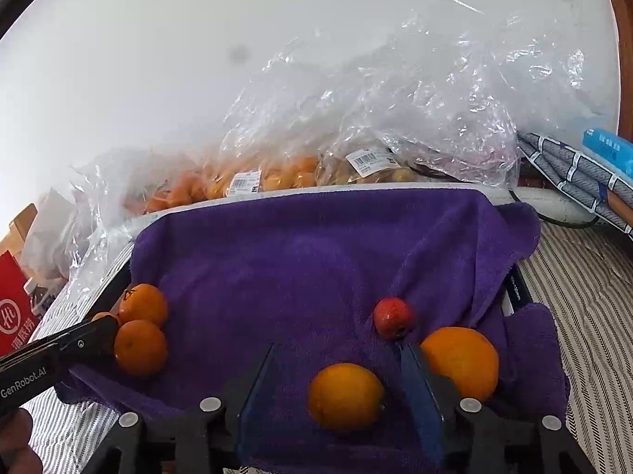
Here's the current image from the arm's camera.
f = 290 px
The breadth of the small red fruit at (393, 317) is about 23 mm.
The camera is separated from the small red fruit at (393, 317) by 152 mm.
